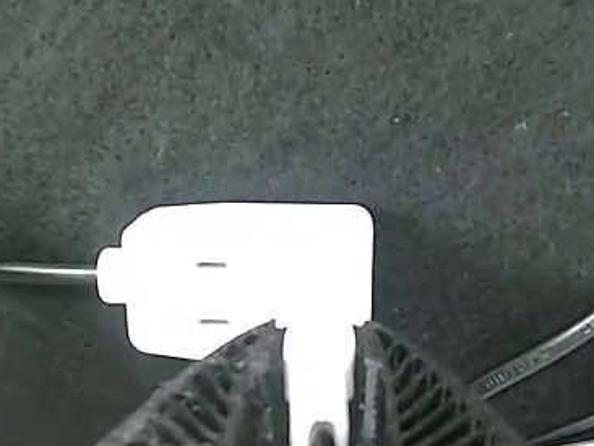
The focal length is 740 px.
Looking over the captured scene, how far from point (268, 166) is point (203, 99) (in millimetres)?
19

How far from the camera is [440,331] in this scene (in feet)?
0.522

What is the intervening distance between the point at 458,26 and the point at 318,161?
3.9 centimetres

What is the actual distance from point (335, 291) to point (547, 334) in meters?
0.054

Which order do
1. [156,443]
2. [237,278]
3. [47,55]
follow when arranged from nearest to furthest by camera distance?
[156,443], [237,278], [47,55]

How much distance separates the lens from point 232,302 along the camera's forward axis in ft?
0.453

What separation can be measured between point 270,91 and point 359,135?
2.0 cm

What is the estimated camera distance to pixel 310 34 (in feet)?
0.490

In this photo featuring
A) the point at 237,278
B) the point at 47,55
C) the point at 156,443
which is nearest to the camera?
the point at 156,443

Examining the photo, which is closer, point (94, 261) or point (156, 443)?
point (156, 443)

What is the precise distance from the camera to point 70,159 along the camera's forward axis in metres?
0.163

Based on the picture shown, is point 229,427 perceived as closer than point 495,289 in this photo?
Yes

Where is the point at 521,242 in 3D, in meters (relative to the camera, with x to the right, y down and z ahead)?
(0.047, 0.004, 0.152)

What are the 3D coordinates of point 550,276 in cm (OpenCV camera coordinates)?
(5.4, 1.1, 15.3)

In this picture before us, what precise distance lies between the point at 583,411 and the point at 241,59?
0.106 meters

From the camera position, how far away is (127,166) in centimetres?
16.1

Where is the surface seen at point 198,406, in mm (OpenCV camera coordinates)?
(-14, 26, 107)

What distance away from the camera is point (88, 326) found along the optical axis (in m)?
0.171

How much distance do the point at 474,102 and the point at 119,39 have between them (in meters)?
0.073

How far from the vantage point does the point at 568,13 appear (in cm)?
14.1

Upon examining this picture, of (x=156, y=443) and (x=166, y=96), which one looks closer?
(x=156, y=443)

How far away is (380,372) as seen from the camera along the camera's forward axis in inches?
4.55

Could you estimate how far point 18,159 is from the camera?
6.47 inches
